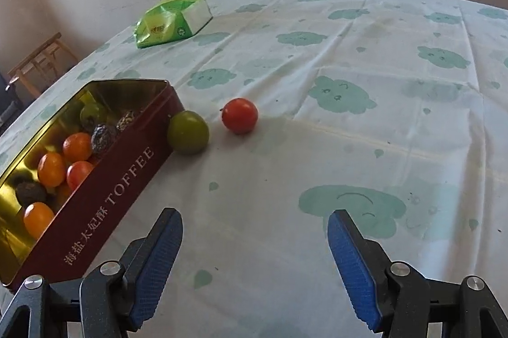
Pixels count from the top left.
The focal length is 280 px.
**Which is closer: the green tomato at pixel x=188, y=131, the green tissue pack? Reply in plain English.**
The green tomato.

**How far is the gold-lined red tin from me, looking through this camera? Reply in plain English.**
19.3 centimeters or so.

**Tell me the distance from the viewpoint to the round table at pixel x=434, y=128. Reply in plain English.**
Close to 19.2 centimeters.

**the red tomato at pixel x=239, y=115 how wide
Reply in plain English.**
Approximately 3.1 centimeters.

